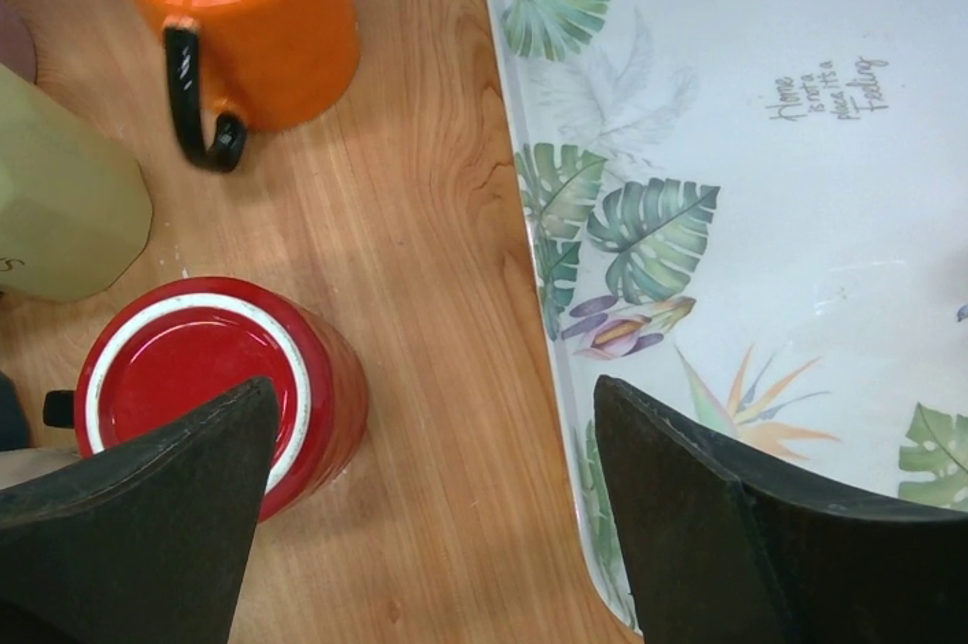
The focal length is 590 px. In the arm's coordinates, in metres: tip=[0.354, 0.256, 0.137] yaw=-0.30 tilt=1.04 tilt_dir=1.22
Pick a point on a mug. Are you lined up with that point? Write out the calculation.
Mug: at (261, 54)
Where the gripper would land if it went straight down: (406, 407)
Gap right in the picture: about -0.056 m
Gap up in the picture: about 0.130 m
Picture right, in the arm's axes = (cos(yaw), sin(yaw)) = (cos(-0.30), sin(-0.30)) = (0.955, -0.296)
Picture up, in the arm's axes = (-sin(yaw), cos(yaw)) = (0.296, 0.955)
Move = gap right * picture right + gap up * picture up = -0.056 * (0.955, -0.296) + 0.130 * (0.296, 0.955) = (-0.015, 0.141) m
New position = tip + move = (0.354, 0.256) + (-0.015, 0.141) = (0.339, 0.397) m
Distance to move = sqrt((-0.015)^2 + 0.141^2) = 0.142 m
Lined up (within 0.02 m)? 0.142 >= 0.02, so no
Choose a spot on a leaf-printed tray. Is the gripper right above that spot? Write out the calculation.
Leaf-printed tray: at (769, 151)
Where the gripper would land if it went straight down: (406, 407)
Gap right in the picture: about 0.171 m
Gap up in the picture: about 0.120 m
Picture right, in the arm's axes = (cos(yaw), sin(yaw)) = (cos(-0.30), sin(-0.30)) = (0.955, -0.296)
Picture up, in the arm's axes = (-sin(yaw), cos(yaw)) = (0.296, 0.955)
Move = gap right * picture right + gap up * picture up = 0.171 * (0.955, -0.296) + 0.120 * (0.296, 0.955) = (0.199, 0.064) m
New position = tip + move = (0.354, 0.256) + (0.199, 0.064) = (0.553, 0.320) m
Distance to move = sqrt(0.199^2 + 0.064^2) = 0.209 m
Lined up (within 0.02 m)? 0.209 >= 0.02, so no
